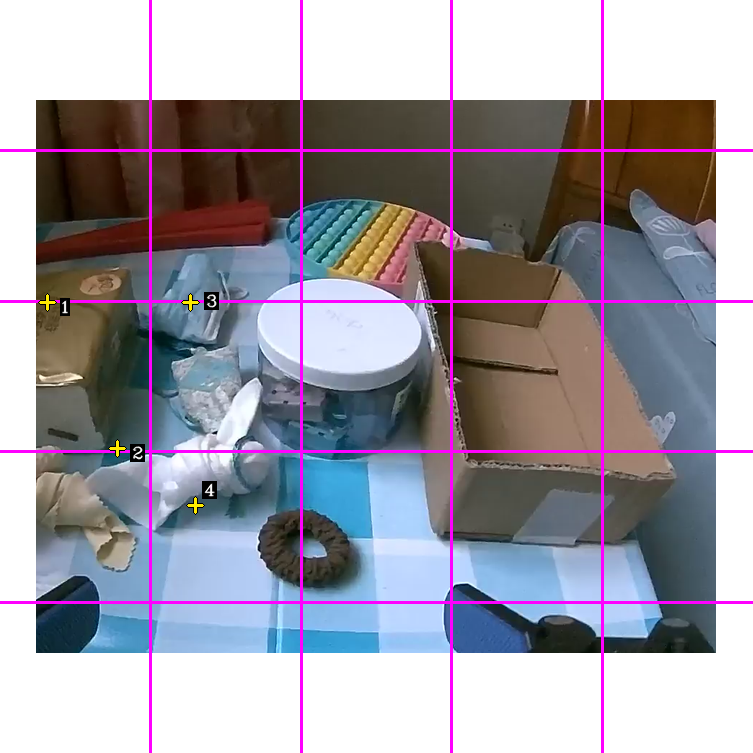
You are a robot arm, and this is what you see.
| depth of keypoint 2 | 30.1 cm. |
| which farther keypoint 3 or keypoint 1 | Keypoint 3. |
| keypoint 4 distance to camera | 27.9 cm. |
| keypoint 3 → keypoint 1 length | 10.9 cm. |
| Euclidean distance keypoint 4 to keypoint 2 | 6.8 cm. |
